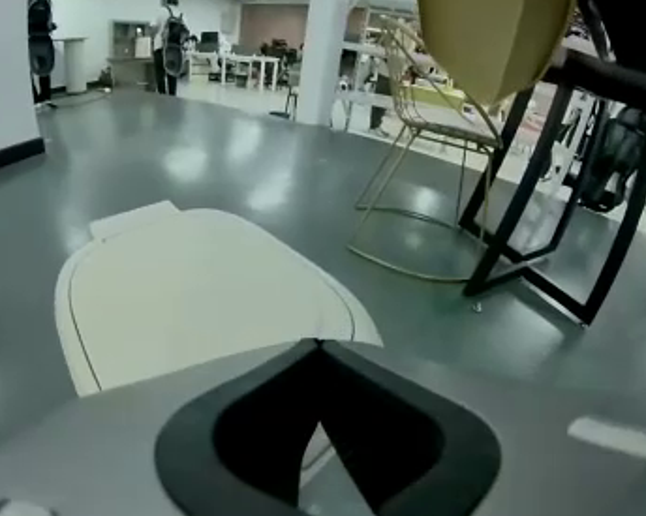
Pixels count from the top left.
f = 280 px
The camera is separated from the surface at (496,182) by 179.2 centimetres.
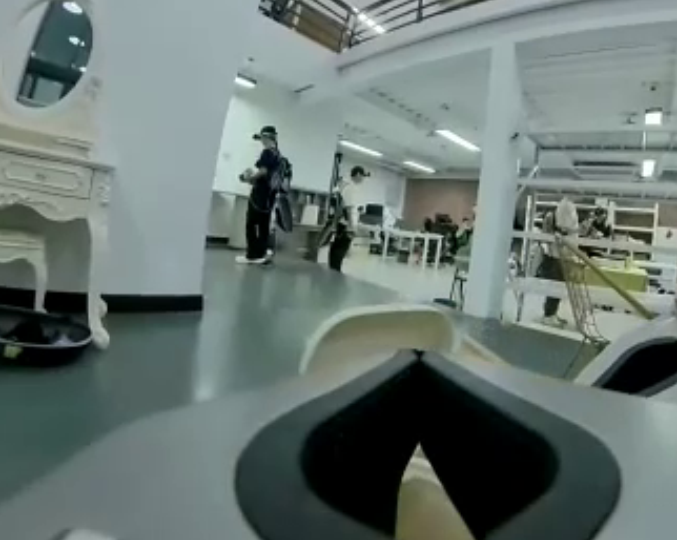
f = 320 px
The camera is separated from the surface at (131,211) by 157.8 centimetres.
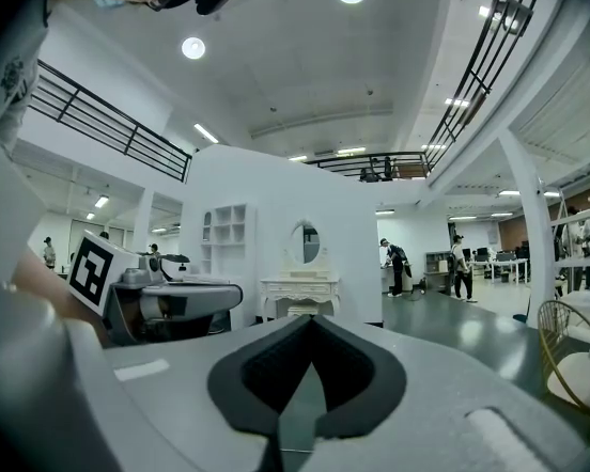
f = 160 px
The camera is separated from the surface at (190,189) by 324.8 centimetres.
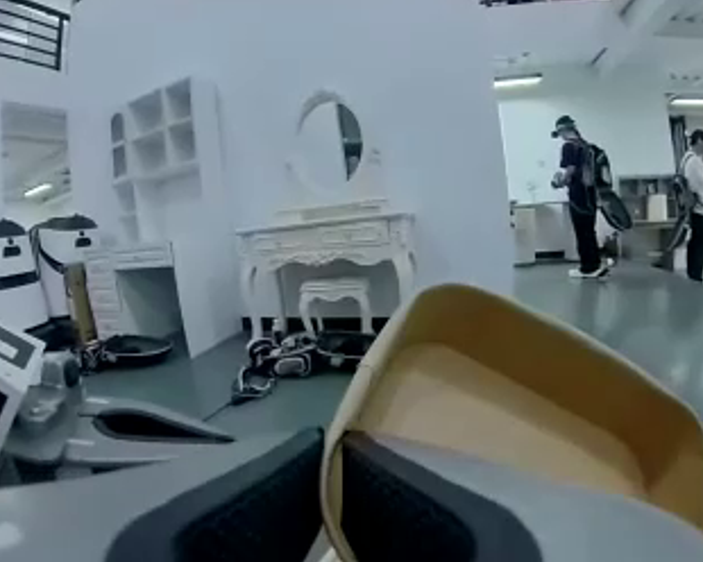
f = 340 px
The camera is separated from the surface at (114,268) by 202.1 centimetres.
